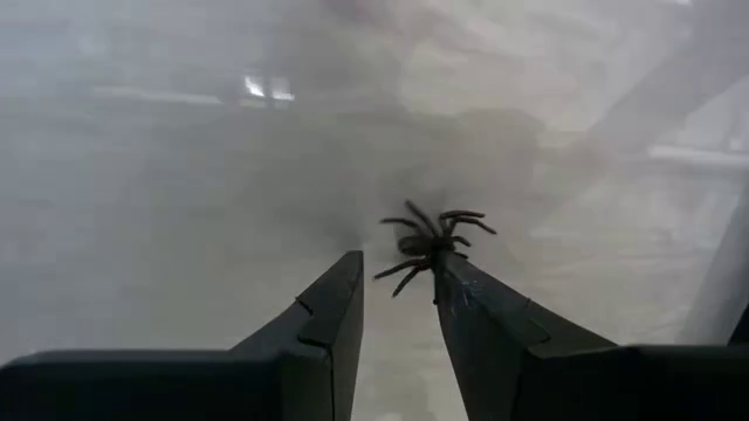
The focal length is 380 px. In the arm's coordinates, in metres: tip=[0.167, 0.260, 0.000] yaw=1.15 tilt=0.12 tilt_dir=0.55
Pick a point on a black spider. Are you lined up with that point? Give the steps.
Black spider: pixel (427, 243)
Where the gripper would land: (406, 266)
Gap right in the picture ≈ 0.007 m
Gap up in the picture ≈ 0.007 m
Picture right, in the arm's axes = (cos(yaw), sin(yaw)) = (cos(1.15), sin(1.15)) = (0.408, 0.913)
Picture up, in the arm's axes = (-sin(yaw), cos(yaw)) = (-0.913, 0.408)
Move = gap right * picture right + gap up * picture up = 0.007 * (0.408, 0.913) + 0.007 * (-0.913, 0.408) = (-0.004, 0.009) m
Target = tip + move = (0.167, 0.260) + (-0.004, 0.009) = (0.163, 0.269) m
Distance to move = sqrt((-0.004)^2 + 0.009^2) = 0.010 m
Lined up (within 0.02 m)? 0.010 < 0.02, so yes
